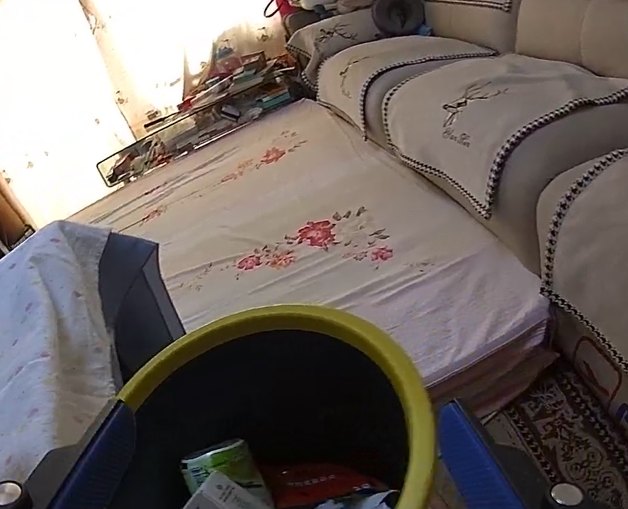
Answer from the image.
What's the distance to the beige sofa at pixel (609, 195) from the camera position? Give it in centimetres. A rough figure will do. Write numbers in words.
Fifty-nine centimetres

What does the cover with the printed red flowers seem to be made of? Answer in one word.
Fabric

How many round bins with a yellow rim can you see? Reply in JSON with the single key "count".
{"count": 1}

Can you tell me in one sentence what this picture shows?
A gripper with blue fingers is at a dark, yellow-rimmed bin holding some packaging, in a sunlit room with a flower-patterned cloth over a low flat surface and a beige sofa with deer-decorated covers.

